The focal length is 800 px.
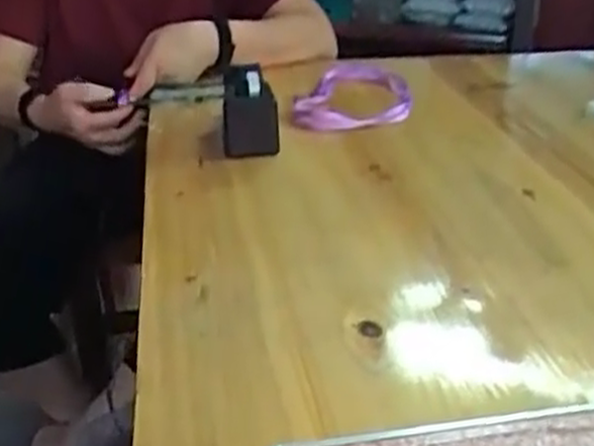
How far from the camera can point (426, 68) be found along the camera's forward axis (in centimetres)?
112.9

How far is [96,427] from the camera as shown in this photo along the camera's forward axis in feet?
4.18

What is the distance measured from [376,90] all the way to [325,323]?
0.56 meters

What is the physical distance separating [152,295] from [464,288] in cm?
25.7

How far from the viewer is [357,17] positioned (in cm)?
224.1

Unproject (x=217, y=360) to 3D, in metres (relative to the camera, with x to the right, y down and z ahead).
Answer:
(-0.056, 0.097, 0.570)

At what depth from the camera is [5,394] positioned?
1.31 meters

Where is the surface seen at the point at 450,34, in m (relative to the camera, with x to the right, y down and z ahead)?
(0.397, -0.488, 2.068)

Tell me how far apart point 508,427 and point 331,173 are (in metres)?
0.38

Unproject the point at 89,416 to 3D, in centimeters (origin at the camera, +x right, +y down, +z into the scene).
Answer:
(-32.7, 30.4, 128.3)

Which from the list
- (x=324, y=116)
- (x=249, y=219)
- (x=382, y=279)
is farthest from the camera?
(x=324, y=116)

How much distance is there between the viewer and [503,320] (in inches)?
23.78

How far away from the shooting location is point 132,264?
5.379 ft

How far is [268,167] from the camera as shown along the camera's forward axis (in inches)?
33.07

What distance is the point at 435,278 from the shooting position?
636mm

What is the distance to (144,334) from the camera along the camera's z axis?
61.9cm

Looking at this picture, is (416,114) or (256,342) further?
(416,114)

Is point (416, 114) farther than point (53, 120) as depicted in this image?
No

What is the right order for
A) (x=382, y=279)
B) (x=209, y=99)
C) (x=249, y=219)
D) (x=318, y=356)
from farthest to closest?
1. (x=209, y=99)
2. (x=249, y=219)
3. (x=382, y=279)
4. (x=318, y=356)

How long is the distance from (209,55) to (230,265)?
46.3 centimetres

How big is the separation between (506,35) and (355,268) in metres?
1.45

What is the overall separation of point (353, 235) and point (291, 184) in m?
0.11

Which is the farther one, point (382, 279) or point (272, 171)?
point (272, 171)
